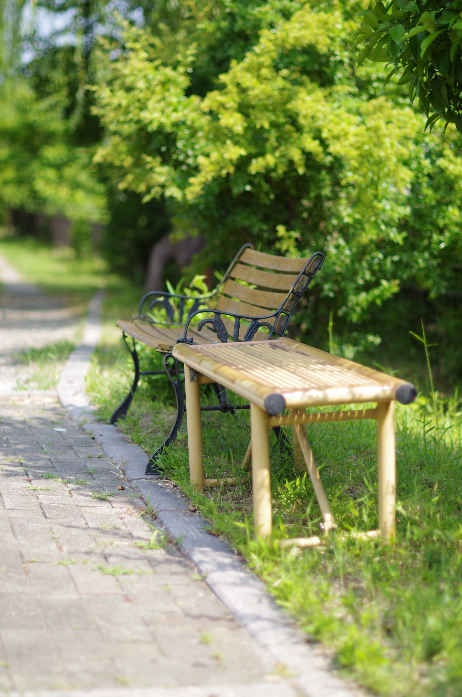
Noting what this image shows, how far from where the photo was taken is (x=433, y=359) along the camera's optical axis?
14137 mm

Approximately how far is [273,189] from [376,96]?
1.33m

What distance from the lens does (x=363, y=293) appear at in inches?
470

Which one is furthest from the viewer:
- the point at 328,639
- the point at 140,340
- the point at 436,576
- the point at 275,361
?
the point at 140,340

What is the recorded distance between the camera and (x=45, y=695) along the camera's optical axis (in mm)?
3708

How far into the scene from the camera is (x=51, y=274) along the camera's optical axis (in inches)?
1247

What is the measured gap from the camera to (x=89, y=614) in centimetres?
458

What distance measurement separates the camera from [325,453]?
736cm

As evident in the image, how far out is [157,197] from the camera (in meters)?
12.0

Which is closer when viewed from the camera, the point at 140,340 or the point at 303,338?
the point at 140,340

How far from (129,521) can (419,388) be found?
6542 millimetres

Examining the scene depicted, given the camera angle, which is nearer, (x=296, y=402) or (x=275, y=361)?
(x=296, y=402)

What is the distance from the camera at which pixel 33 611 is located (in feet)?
15.0

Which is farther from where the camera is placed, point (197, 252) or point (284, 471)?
point (197, 252)

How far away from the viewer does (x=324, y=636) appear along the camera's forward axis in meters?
4.26

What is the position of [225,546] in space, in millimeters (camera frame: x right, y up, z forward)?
(-23, -798, 5608)

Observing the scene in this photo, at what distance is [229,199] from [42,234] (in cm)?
4297

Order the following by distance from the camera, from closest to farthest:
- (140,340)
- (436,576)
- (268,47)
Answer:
(436,576) → (140,340) → (268,47)

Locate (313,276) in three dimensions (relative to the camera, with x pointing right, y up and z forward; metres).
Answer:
(0.42, 0.37, 7.05)

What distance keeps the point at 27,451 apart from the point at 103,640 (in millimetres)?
3686

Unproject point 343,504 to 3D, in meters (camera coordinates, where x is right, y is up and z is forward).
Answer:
(0.50, -0.69, 6.11)

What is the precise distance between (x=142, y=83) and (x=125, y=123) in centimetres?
64

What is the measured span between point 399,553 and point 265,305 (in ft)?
9.16
